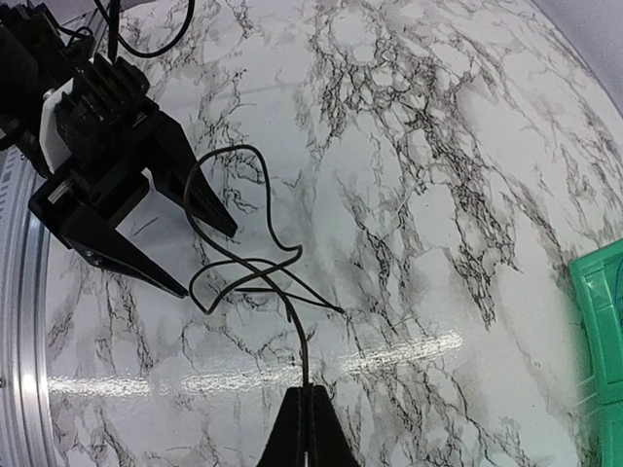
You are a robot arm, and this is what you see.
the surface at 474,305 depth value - 23.0 centimetres
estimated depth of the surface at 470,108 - 29.6 centimetres
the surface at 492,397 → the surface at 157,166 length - 28.8 centimetres
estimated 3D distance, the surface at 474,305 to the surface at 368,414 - 11.4 centimetres
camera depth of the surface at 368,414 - 20.8 centimetres
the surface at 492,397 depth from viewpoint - 20.3 centimetres
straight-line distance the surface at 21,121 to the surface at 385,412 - 31.8 centimetres
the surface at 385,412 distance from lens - 20.8 centimetres
